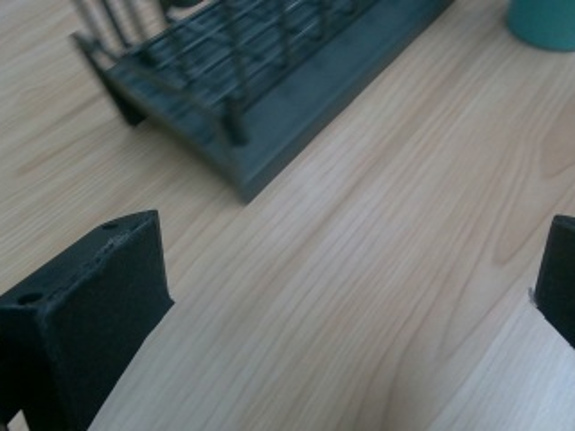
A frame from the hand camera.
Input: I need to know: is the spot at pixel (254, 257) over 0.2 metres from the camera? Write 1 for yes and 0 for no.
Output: 0
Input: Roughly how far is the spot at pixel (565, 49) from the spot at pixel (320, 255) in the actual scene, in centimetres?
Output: 20.7 centimetres
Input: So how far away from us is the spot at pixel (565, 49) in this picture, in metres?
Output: 0.229 metres
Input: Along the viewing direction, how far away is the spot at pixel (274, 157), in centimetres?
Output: 18.6 centimetres
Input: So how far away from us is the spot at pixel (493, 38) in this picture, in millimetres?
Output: 245 millimetres
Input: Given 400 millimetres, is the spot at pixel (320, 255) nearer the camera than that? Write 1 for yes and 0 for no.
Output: 1
